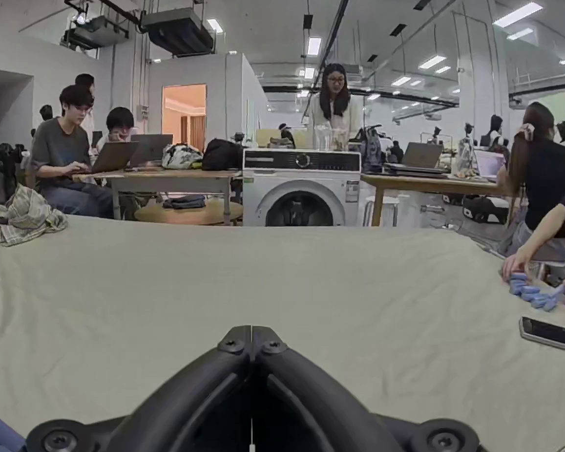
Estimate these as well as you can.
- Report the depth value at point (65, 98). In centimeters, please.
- Roughly 127.2 centimeters.
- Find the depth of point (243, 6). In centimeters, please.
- 574.9 centimeters from the camera.
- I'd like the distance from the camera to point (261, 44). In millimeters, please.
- The camera is 6699 millimeters from point (261, 44).
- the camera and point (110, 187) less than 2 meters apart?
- yep
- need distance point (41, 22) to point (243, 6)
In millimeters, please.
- That's roughly 5039 millimeters.
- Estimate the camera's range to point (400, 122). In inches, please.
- I'd estimate 281.7 inches.
